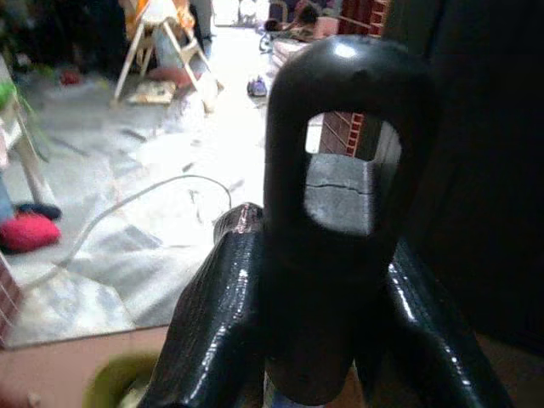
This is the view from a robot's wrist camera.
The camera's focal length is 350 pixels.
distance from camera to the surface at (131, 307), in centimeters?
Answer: 100.1
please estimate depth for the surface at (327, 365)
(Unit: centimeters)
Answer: 7.3
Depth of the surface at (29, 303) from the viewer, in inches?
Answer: 39.2
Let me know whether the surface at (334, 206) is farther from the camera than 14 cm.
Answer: No
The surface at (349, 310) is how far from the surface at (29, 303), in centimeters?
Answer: 120.4
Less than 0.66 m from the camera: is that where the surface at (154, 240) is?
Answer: No
